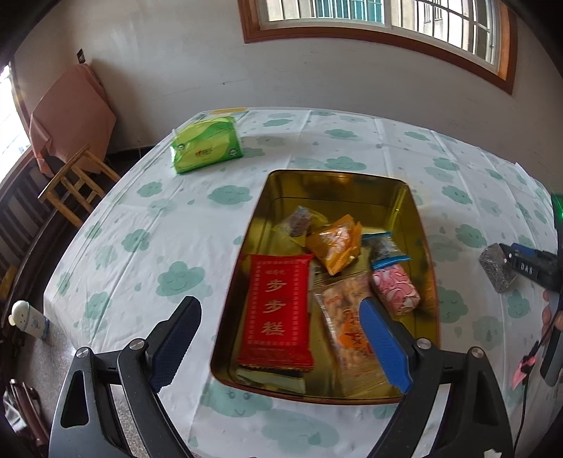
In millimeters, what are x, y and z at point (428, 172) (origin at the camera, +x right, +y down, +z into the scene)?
(270, -123, 316)

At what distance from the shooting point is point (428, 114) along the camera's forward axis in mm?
823

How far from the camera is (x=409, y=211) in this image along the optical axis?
0.718ft

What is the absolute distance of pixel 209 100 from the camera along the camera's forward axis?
46.18 inches

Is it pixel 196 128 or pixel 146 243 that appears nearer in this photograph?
pixel 146 243

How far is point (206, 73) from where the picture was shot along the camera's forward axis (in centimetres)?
101.4

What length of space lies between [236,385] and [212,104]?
1.516 m

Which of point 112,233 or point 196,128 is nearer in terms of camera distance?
point 112,233

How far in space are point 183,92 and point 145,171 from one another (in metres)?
1.205

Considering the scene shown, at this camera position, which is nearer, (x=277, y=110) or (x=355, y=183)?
(x=355, y=183)

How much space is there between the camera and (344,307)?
16.2cm

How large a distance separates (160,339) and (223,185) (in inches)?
11.59

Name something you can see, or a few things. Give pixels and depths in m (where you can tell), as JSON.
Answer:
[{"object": "red pack", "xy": [278, 310], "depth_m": 0.175}, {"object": "green tissue pack", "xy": [208, 144], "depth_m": 0.346}, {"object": "cloud-print cloth", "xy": [176, 218], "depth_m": 0.299}, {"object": "orange pack", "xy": [334, 243], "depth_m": 0.211}, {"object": "gold tin", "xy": [412, 211], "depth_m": 0.210}, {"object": "small white bottle", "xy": [26, 317]}]

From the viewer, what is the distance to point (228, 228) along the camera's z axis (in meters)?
0.276

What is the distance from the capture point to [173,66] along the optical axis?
0.992 metres

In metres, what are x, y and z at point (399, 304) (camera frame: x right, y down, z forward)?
(0.107, 0.058, 0.169)

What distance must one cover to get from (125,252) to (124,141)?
218.7 cm

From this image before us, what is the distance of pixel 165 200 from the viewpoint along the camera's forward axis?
33.1 cm
